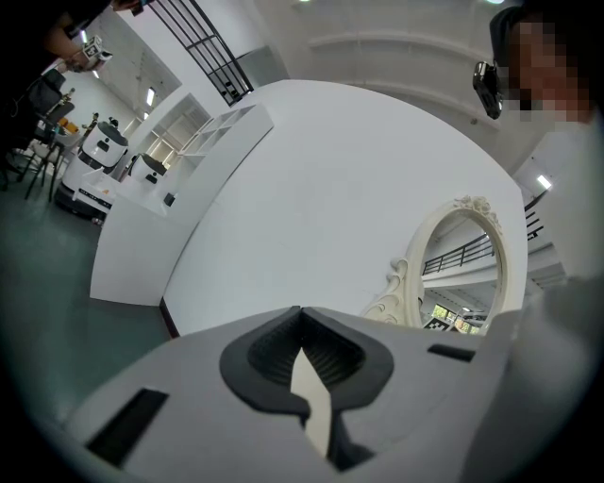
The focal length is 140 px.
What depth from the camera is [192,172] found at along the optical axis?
3.968 ft

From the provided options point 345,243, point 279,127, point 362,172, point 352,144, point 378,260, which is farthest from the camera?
point 279,127

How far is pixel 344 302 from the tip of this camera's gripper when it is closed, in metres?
0.464

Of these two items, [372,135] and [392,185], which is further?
[372,135]

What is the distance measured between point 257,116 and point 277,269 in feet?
4.044

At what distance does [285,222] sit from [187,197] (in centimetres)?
76.1

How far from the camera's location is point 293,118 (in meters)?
1.077

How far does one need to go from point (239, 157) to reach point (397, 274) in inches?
50.92

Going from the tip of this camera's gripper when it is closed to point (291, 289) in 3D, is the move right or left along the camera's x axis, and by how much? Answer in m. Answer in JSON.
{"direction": "left", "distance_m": 0.054}

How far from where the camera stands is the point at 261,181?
0.874m

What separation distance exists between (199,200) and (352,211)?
1040 millimetres

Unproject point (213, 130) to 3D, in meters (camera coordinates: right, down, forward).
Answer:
(-0.817, -1.010, 1.003)

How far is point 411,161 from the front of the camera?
0.592m

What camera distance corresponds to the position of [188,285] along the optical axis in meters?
0.803

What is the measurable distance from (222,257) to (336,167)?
0.830 m

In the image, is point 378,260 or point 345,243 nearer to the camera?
point 378,260

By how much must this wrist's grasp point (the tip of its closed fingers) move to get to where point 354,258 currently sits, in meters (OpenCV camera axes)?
(0.201, 0.021, 0.437)

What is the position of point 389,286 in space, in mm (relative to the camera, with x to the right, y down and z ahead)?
(315, 170, 454)

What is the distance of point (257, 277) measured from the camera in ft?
2.156

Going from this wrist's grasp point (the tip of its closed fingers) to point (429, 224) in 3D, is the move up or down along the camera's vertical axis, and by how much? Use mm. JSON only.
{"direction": "up", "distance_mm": 114}

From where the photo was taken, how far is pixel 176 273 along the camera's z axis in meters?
0.887

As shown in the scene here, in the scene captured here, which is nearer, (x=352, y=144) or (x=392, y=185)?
(x=392, y=185)

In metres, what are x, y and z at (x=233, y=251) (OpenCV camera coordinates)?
(-0.386, 0.068, 0.757)

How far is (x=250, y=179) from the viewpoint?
921 mm

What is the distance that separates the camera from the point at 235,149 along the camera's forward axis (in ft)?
3.133

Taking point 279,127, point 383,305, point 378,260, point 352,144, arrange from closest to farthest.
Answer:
point 383,305 → point 378,260 → point 352,144 → point 279,127

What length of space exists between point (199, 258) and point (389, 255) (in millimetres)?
1086
